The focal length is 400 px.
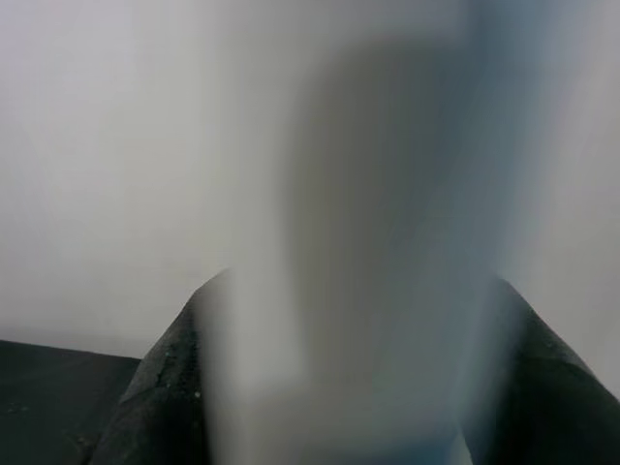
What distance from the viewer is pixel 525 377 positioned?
0.223 ft

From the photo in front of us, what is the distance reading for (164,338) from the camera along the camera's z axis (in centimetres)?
7.7

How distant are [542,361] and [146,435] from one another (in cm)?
6.6

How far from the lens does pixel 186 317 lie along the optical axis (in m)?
0.082

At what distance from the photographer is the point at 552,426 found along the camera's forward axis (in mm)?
63

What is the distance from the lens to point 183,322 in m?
0.081

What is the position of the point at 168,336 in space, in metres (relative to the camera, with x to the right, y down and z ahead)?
(-0.029, 0.020, 0.078)

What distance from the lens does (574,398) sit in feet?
0.201

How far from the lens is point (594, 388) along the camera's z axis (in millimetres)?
62

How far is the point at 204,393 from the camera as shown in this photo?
0.068 metres

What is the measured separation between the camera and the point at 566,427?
2.38 inches

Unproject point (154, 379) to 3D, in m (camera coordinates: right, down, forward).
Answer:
(-0.027, 0.025, 0.067)

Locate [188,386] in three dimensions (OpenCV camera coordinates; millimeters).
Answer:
(-22, 26, 67)
